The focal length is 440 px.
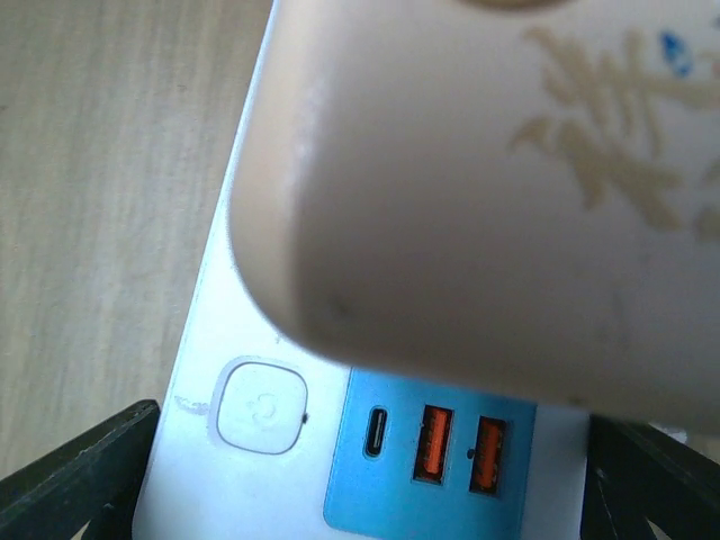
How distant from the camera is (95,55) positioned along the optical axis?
4.66 inches

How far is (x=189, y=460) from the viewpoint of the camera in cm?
7.8

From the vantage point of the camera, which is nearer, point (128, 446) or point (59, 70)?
point (128, 446)

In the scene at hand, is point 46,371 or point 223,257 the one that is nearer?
point 223,257

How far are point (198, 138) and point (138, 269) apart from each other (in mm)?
38

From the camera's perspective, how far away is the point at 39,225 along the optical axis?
110 mm

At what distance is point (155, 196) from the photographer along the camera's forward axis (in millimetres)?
114

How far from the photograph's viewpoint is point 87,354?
0.349 feet

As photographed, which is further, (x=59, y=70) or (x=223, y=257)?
(x=59, y=70)

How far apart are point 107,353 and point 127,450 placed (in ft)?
0.120

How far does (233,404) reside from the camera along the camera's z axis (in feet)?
0.260

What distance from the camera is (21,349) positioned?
10.6 centimetres

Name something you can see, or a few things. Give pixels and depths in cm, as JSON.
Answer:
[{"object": "power strip", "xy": [214, 325], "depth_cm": 8.1}]

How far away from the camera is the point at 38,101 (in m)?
0.115

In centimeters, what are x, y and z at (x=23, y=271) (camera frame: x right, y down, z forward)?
(-8.4, 0.0, 10.8)

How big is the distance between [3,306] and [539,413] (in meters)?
0.125

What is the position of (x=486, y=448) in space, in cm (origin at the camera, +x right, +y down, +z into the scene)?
(2.3, 3.2, 7.9)

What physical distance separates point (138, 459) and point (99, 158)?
77mm
